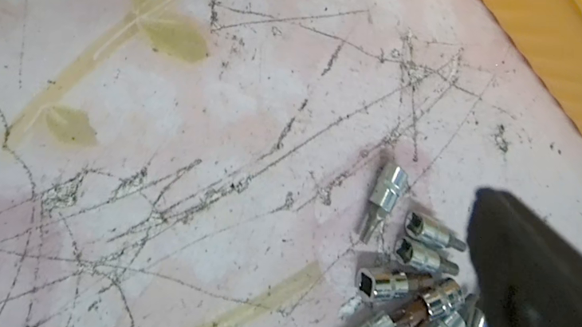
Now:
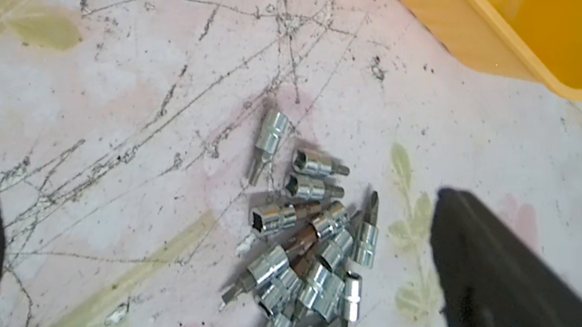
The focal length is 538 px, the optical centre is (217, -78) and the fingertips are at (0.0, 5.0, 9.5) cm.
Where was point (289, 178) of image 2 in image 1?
[402, 243]
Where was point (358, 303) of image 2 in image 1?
out of view
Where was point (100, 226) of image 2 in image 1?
[206, 256]
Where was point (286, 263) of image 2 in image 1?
out of view
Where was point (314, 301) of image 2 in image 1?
out of view
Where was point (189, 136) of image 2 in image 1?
[303, 176]
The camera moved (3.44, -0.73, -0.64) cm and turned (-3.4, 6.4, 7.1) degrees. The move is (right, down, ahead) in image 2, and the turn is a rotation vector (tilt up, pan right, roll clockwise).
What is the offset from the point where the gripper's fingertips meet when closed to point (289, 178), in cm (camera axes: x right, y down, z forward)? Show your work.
Match in image 1: (402, 243)
Lens distortion: small
Corrected for the turn = (402, 243) rotated by (3.4, -6.4, -7.1) degrees = (366, 171)
Shift in x = 366 - 289 = 77 px
Pixels from centre = 366 - 217 = 149 px
Depth = (focal length · move right - pixels from centre · move ahead) / shift = (538 · 3.44 - 149 · (-0.64)) / 77 = (1850.72 - (-95.36)) / 77 = 1946.08 / 77 = 25.3 cm
Right of the camera ≈ 3.4 cm
Down from the camera ≈ 11.3 cm
Offset = (right, down, depth) - fingertips = (3.4, 11.3, 25.3) - (0.0, 5.0, 9.5) = (3.4, 6.3, 15.8) cm
Is that point where the fingertips would close? no
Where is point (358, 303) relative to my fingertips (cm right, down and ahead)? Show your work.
Match in image 1: out of view, so can't triangulate
Estimated depth ≈ 26.4 cm
Right of the camera ≈ 6.9 cm
Down from the camera ≈ 17.5 cm
Offset = (right, down, depth) - fingertips = (6.9, 17.5, 26.4) - (0.0, 5.0, 9.5) = (6.9, 12.5, 16.9) cm
Is that point where the fingertips would close? no
